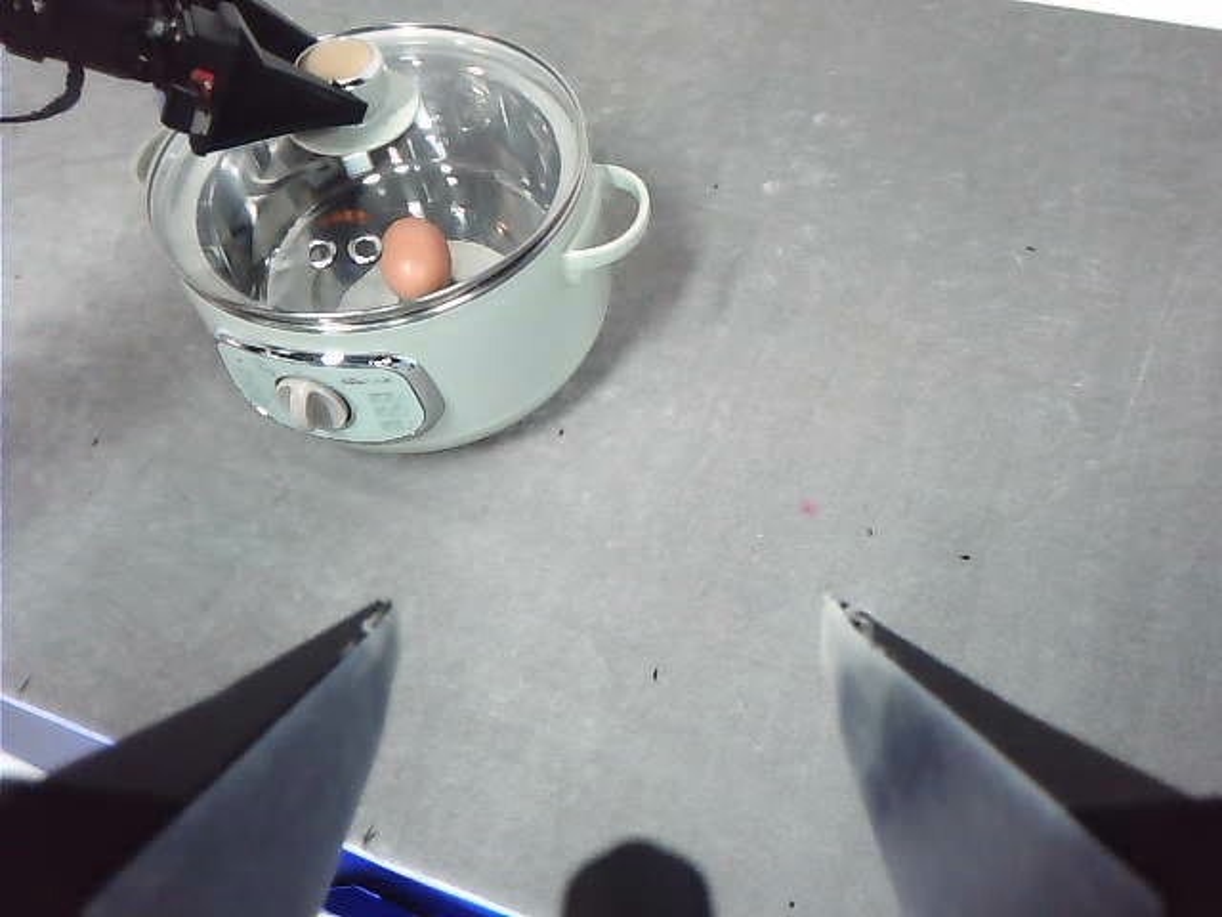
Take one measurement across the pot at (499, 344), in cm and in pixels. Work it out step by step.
True span ≈ 24.6 cm
Edge pixels: (220, 360), (575, 92)
Span in pixels = √((575 − 220)² + (360 − 92)²) = 445 px
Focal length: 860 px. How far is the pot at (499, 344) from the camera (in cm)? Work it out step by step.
Distance from the camera = focal length × true span ÷ span in pixels = 860 × 24.6 ÷ 445 = 47.5 cm
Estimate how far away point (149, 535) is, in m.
0.51
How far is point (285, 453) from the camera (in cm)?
53.8
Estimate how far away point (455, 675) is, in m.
0.46
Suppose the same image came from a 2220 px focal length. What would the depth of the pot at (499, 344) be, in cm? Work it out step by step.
Distance from the camera = focal length × true span ÷ span in pixels = 2220 × 24.6 ÷ 445 = 122.7 cm
